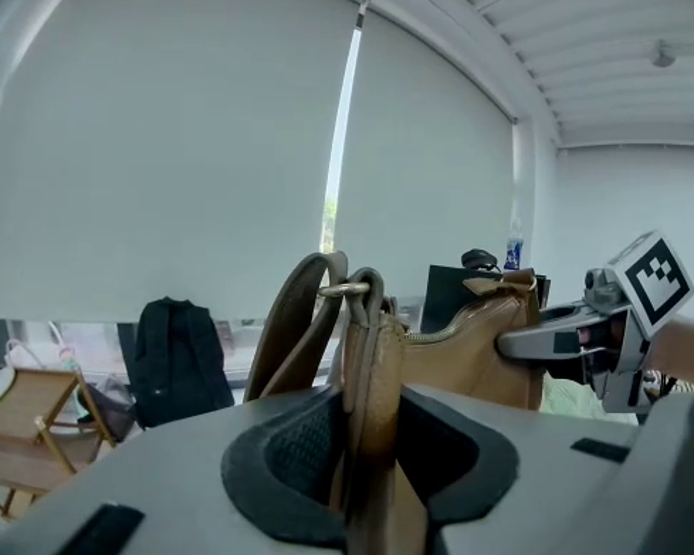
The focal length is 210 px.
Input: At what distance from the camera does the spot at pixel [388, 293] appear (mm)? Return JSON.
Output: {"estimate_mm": 1110}
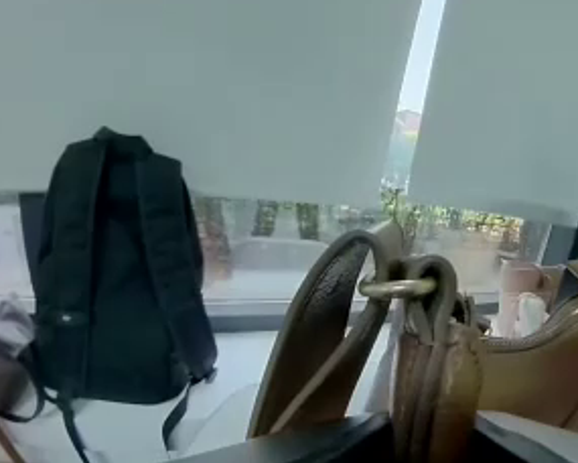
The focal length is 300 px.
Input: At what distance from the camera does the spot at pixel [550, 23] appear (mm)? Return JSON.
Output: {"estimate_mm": 584}
